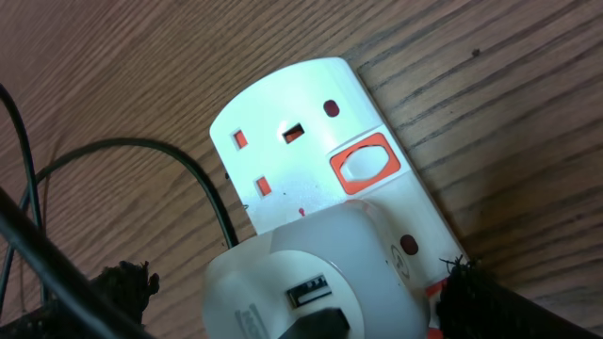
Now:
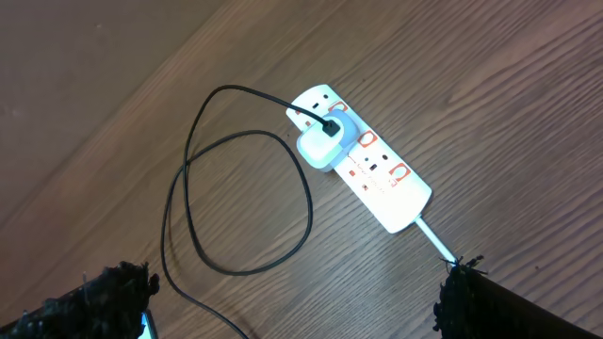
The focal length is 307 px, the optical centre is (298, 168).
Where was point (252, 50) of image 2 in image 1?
out of view
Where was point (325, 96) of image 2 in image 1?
[330, 108]
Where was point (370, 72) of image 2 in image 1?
[507, 28]
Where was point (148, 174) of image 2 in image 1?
out of view
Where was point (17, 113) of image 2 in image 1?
out of view
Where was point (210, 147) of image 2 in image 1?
[77, 153]
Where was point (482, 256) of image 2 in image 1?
out of view
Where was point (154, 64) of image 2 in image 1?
out of view
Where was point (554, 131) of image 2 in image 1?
out of view
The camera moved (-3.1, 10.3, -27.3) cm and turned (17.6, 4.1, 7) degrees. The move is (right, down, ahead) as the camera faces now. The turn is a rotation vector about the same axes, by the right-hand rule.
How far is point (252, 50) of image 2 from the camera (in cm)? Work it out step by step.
Match in image 1: out of view, so can't triangulate
Depth by eye ≈ 47.5 cm
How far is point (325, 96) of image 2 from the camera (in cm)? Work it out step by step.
Match in image 1: (330, 108)
Lens distortion: small
With the camera's turn undone = (330, 108) rotated by (-17.6, -4.1, -7) degrees = (306, 201)
Shift in y = 201 − 96 = 105 px
Pixels from centre = 201 − 168 = 33 px
Depth = (focal length × move down − pixels from centre × move ahead) / shift = (307 × 10.3 − 33 × (-27.3)) / 105 = (3162.1 − (-900.9)) / 105 = 4063 / 105 = 38.7 cm
